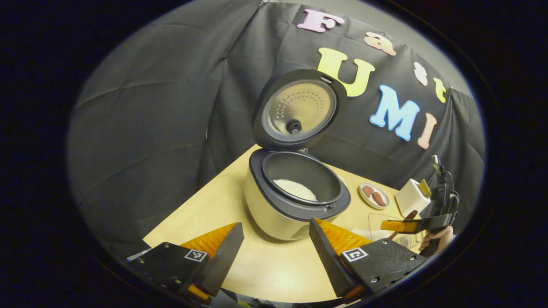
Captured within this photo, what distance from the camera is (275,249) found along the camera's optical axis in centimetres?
27.0

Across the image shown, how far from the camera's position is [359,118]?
709 millimetres

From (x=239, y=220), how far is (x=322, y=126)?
40.3 centimetres

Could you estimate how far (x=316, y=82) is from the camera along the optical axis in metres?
0.277

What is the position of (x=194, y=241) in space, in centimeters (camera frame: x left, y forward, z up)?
(6.6, 8.1, -8.1)

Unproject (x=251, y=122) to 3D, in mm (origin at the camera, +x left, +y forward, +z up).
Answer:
(54, 333, 89)

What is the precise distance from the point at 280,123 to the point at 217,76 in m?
0.643

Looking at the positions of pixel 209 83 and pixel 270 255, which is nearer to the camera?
pixel 270 255

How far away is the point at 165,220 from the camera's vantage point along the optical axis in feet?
0.776

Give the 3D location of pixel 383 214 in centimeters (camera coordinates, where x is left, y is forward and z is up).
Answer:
(-53.1, 46.3, -33.2)

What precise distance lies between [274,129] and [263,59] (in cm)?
63.7

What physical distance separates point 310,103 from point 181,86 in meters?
0.620

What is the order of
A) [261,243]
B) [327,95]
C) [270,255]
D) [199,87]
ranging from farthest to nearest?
[199,87]
[327,95]
[261,243]
[270,255]

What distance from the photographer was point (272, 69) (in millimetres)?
695

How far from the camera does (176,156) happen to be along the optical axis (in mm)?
656

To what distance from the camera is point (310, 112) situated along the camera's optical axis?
37.8cm

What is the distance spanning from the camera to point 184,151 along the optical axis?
695 mm

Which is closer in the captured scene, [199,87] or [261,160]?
[261,160]

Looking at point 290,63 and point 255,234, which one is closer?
point 255,234

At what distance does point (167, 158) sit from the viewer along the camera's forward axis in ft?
1.949

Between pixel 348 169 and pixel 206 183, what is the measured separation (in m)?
1.066

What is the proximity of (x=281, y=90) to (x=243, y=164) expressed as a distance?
1.344 feet

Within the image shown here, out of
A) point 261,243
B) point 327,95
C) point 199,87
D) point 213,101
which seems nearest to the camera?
point 261,243
